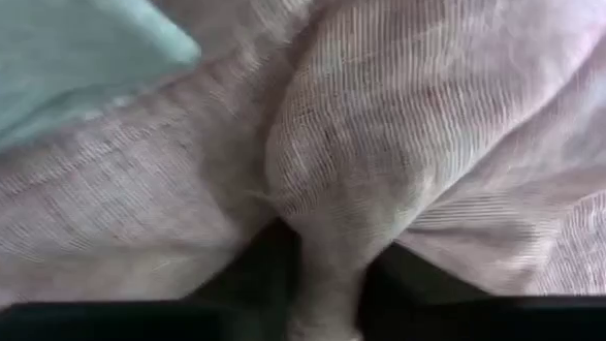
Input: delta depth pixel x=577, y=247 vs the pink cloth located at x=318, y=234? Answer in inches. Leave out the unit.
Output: 1.3
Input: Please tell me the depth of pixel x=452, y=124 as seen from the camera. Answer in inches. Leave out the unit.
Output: 3.5
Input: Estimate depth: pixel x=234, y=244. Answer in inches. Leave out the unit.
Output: 4.1
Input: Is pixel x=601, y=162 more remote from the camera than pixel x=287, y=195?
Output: Yes.
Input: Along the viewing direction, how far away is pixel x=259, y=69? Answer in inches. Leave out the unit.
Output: 3.8
